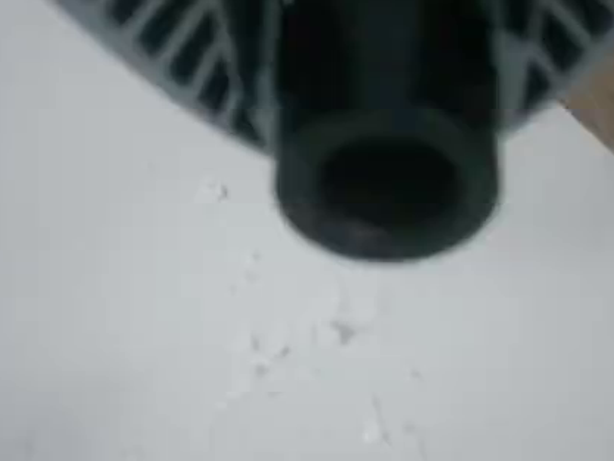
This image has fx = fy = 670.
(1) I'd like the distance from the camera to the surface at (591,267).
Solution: 22.1 centimetres.
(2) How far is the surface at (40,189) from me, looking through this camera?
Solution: 21.3 centimetres.
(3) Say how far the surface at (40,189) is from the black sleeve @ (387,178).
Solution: 16.1 centimetres.
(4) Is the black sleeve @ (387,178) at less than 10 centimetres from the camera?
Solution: Yep.
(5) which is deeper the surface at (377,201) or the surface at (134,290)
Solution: The surface at (134,290).
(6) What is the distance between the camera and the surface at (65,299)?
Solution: 22.9 centimetres.
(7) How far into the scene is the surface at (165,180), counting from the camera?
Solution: 21.1 centimetres.
